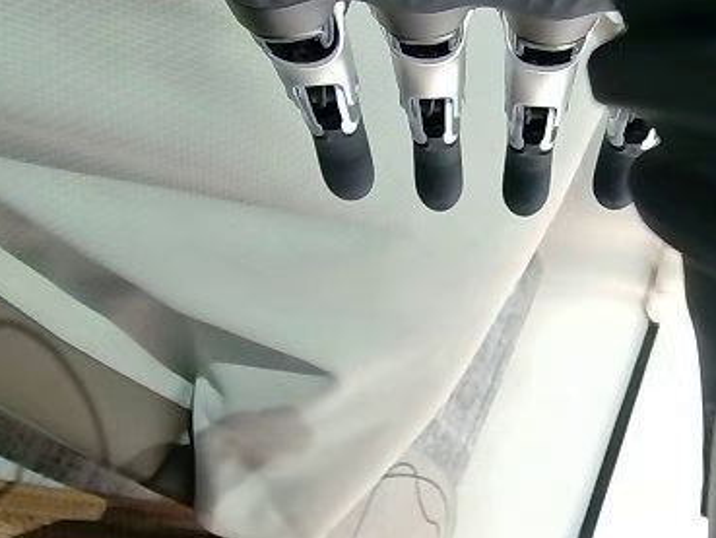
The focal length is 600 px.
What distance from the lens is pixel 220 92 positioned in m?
0.262

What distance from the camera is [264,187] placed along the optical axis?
292mm

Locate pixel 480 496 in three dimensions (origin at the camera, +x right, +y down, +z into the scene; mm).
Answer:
(270, 511, 1284)

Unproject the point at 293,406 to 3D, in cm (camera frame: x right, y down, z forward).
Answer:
(-3.9, 8.7, 38.3)

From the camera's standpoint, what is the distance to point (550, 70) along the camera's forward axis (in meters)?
0.112

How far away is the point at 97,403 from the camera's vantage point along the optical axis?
39.9cm

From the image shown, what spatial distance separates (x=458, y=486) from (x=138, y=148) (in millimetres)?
1090

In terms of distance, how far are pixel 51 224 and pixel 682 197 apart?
0.290m

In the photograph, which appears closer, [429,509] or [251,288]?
[251,288]

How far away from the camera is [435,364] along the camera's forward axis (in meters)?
0.408

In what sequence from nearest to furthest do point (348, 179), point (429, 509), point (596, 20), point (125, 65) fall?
point (596, 20), point (348, 179), point (125, 65), point (429, 509)

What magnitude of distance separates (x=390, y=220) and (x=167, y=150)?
10.6cm

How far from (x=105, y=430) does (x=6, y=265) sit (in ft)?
0.420

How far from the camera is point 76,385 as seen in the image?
0.386 meters

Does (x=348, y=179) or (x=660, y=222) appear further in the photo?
(x=348, y=179)

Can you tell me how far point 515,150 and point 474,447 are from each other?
3.881ft

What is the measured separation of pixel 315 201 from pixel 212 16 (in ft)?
0.288

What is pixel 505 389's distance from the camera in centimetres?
130.9

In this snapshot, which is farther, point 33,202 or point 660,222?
point 33,202

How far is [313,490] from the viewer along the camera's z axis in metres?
0.472

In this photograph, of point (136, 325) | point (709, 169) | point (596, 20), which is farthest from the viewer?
point (136, 325)

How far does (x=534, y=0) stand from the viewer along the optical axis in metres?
0.081

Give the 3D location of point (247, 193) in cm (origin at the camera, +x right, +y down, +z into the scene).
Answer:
(-4.8, -3.3, 29.1)
